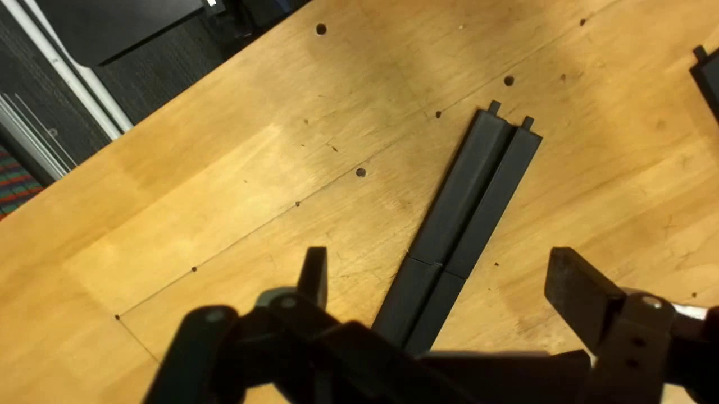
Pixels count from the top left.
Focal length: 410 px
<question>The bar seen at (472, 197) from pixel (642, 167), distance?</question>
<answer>6.5 in</answer>
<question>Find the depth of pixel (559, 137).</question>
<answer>15.3 in</answer>
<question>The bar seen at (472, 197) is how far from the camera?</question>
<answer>15.7 in</answer>
